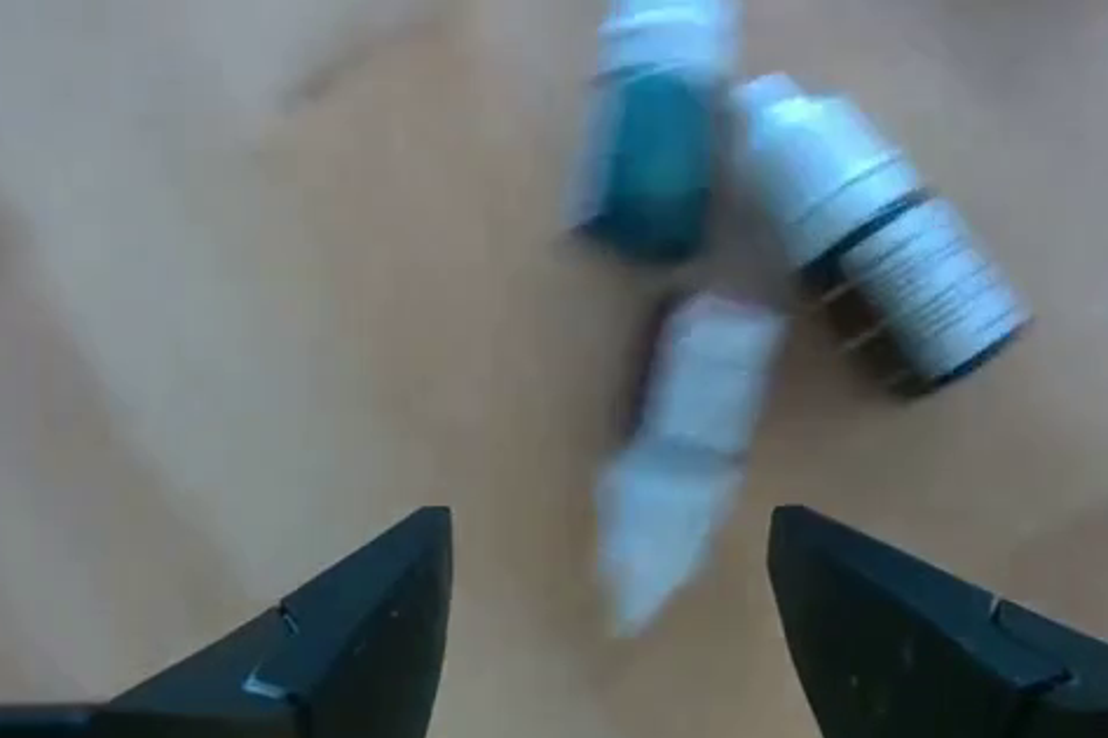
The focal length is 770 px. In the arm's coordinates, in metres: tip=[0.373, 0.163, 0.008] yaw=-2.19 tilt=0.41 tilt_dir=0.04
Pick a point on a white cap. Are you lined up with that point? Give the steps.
White cap: at (823, 167)
Going straight down, the gripper lands at: (631, 551)
Offset right in the image ≈ 0.025 m
Offset up in the image ≈ 0.052 m
Image right, in the arm's axes = (cos(yaw), sin(yaw)) = (cos(-2.19), sin(-2.19)) = (-0.580, -0.814)
Image up, in the arm's axes = (-sin(yaw), cos(yaw)) = (0.814, -0.580)
Move = offset right * image right + offset up * image up = 0.025 * (-0.580, -0.814) + 0.052 * (0.814, -0.580) = (0.028, -0.051) m
Target = tip + move = (0.373, 0.163) + (0.028, -0.051) = (0.401, 0.112) m
Distance to move = sqrt(0.028^2 + (-0.051)^2) = 0.058 m
Lined up (within 0.02 m)? 0.058 >= 0.02, so no
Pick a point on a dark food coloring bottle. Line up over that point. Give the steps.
Dark food coloring bottle: at (926, 312)
Going straight down, the gripper lands at: (631, 551)
Offset right in the image ≈ 0.039 m
Offset up in the image ≈ 0.033 m
Image right, in the arm's axes = (cos(yaw), sin(yaw)) = (cos(-2.19), sin(-2.19)) = (-0.580, -0.814)
Image up, in the arm's axes = (-sin(yaw), cos(yaw)) = (0.814, -0.580)
Move = offset right * image right + offset up * image up = 0.039 * (-0.580, -0.814) + 0.033 * (0.814, -0.580) = (0.004, -0.051) m
Target = tip + move = (0.373, 0.163) + (0.004, -0.051) = (0.377, 0.112) m
Distance to move = sqrt(0.004^2 + (-0.051)^2) = 0.051 m
Already lined up (within 0.02 m)? 0.051 >= 0.02, so no
